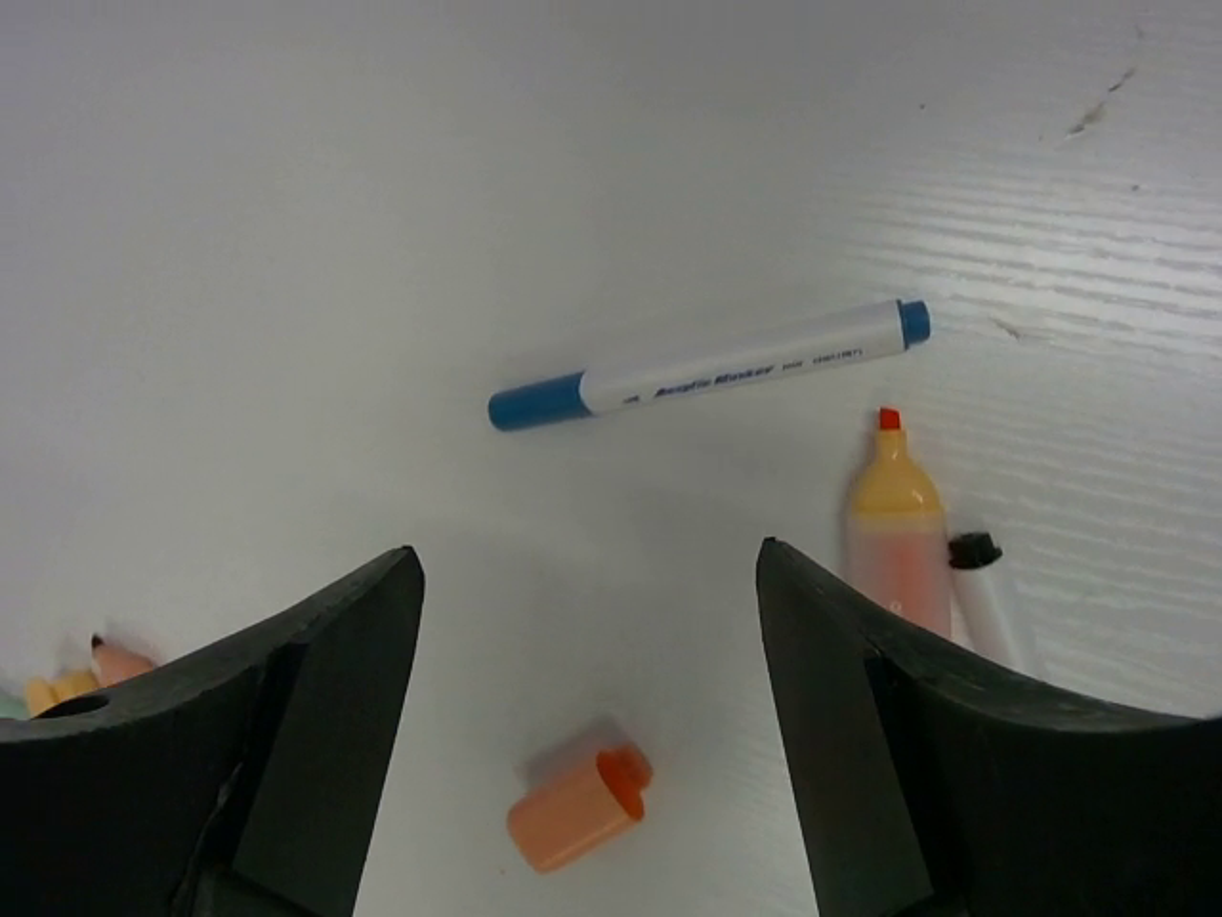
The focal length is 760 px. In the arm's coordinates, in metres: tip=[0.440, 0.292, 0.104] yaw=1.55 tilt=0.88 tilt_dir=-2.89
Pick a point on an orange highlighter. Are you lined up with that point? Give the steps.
Orange highlighter: pixel (898, 520)
Going straight down, the gripper lands at: (676, 521)
Gap right in the picture ≈ 0.060 m
Gap up in the picture ≈ 0.002 m
Picture right, in the arm's axes = (cos(yaw), sin(yaw)) = (cos(1.55), sin(1.55)) = (0.021, 1.000)
Picture up, in the arm's axes = (-sin(yaw), cos(yaw)) = (-1.000, 0.021)
Move = gap right × picture right + gap up × picture up = 0.060 × (0.021, 1.000) + 0.002 × (-1.000, 0.021) = (-0.001, 0.060) m
New position = tip + move = (0.440, 0.292) + (-0.001, 0.060) = (0.439, 0.352) m
Length of the move = √((-0.001)² + 0.060²) = 0.060 m
Lined up (within 0.02 m)? 0.060 ≥ 0.02, so no
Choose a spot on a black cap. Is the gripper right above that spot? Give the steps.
Black cap: pixel (974, 549)
Going straight down, the gripper lands at: (676, 521)
Gap right in the picture ≈ 0.078 m
Gap up in the picture ≈ -0.004 m
Picture right, in the arm's axes = (cos(yaw), sin(yaw)) = (cos(1.55), sin(1.55)) = (0.021, 1.000)
Picture up, in the arm's axes = (-sin(yaw), cos(yaw)) = (-1.000, 0.021)
Move = gap right × picture right + gap up × picture up = 0.078 × (0.021, 1.000) + (-0.004) × (-1.000, 0.021) = (0.006, 0.078) m
New position = tip + move = (0.440, 0.292) + (0.006, 0.078) = (0.446, 0.370) m
Length of the move = √(0.006² + 0.078²) = 0.078 m
Lined up (within 0.02 m)? 0.078 ≥ 0.02, so no
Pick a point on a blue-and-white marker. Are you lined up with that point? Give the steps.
Blue-and-white marker: pixel (867, 333)
Going straight down, the gripper lands at: (676, 521)
Gap right in the picture ≈ 0.052 m
Gap up in the picture ≈ 0.050 m
Picture right, in the arm's axes = (cos(yaw), sin(yaw)) = (cos(1.55), sin(1.55)) = (0.021, 1.000)
Picture up, in the arm's axes = (-sin(yaw), cos(yaw)) = (-1.000, 0.021)
Move = gap right × picture right + gap up × picture up = 0.052 × (0.021, 1.000) + 0.050 × (-1.000, 0.021) = (-0.049, 0.053) m
New position = tip + move = (0.440, 0.292) + (-0.049, 0.053) = (0.391, 0.345) m
Length of the move = √((-0.049)² + 0.053²) = 0.072 m
Lined up (within 0.02 m)? 0.072 ≥ 0.02, so no
